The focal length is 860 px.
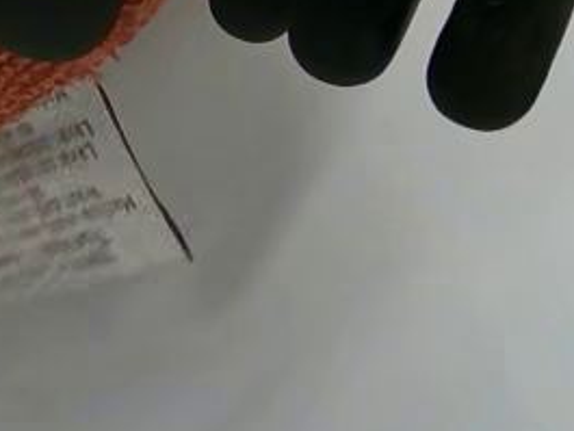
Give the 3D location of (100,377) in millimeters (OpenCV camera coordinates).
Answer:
(-38, 33, 177)

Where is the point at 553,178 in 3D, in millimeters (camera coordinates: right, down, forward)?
(81, -12, 270)

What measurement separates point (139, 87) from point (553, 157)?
140mm

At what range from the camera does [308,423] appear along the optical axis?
0.204m

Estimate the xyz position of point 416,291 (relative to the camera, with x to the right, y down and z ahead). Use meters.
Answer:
(0.033, 0.019, 0.229)

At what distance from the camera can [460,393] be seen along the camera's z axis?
0.761 feet

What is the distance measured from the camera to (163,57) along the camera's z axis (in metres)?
0.199

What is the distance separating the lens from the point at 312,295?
0.210 meters

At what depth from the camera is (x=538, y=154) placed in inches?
10.53

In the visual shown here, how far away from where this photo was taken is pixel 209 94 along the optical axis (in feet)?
0.669

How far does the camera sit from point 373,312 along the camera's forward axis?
8.65 inches

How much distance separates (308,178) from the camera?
0.216 metres

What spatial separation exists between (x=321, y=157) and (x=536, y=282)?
0.079 metres

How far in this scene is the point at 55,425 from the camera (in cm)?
17.0
